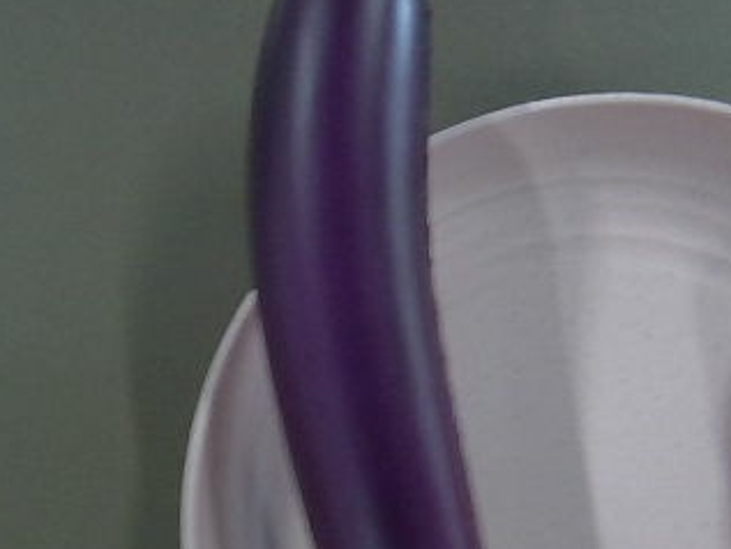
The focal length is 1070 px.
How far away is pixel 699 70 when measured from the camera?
0.32 meters

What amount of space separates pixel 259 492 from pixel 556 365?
87mm

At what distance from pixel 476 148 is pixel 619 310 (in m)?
0.06

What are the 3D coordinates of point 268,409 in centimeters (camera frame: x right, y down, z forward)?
(-2.5, 3.5, 27.8)

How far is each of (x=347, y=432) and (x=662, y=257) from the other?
112mm

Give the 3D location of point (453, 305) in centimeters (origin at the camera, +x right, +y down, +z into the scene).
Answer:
(2.4, 0.9, 29.7)

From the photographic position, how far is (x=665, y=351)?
0.30 metres

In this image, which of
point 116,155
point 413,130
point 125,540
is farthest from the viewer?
point 116,155

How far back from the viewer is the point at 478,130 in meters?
0.29

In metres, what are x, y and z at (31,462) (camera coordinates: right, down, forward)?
(-0.093, 0.052, 0.291)

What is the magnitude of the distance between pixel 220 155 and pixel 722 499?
0.17m

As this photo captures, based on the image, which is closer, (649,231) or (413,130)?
(413,130)

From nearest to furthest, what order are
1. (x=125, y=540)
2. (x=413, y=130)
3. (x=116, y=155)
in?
(x=413, y=130) < (x=125, y=540) < (x=116, y=155)

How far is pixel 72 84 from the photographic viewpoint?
31.4 cm

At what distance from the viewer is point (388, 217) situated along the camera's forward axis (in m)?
0.25

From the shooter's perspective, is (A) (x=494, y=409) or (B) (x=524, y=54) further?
(B) (x=524, y=54)

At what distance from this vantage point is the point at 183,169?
1.013 feet

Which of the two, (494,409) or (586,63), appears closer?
(494,409)

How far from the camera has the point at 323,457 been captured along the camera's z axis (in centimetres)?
24.1

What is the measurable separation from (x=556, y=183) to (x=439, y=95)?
0.04 m

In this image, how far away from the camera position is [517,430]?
0.29 metres

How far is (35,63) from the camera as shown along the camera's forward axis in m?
0.32
